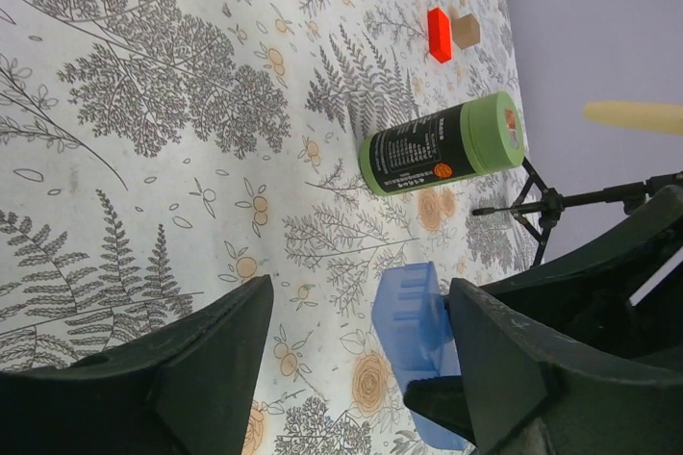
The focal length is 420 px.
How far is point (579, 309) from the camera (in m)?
0.181
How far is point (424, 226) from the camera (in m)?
0.377
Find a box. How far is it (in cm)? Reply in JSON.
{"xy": [416, 322], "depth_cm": 15.0}
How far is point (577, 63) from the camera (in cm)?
67.3
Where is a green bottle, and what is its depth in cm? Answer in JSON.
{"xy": [440, 145], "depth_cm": 26.9}
